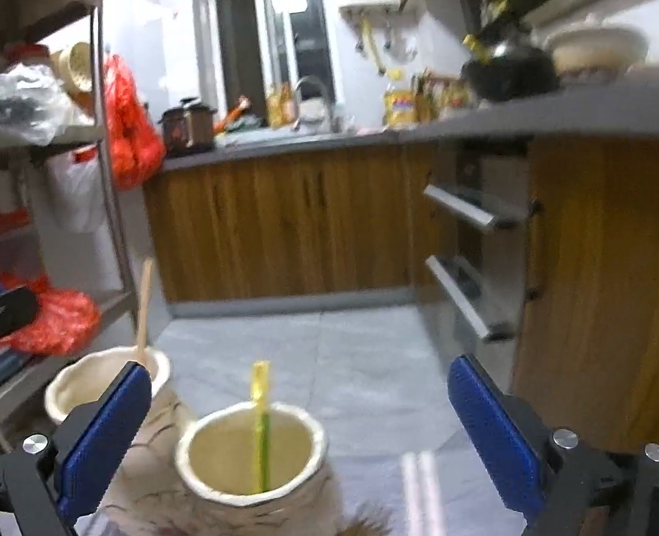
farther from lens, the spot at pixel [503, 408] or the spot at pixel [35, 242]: the spot at pixel [35, 242]
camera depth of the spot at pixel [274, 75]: 2026 mm
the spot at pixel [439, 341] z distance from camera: 1222 mm
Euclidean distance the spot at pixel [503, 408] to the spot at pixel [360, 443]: 956 mm
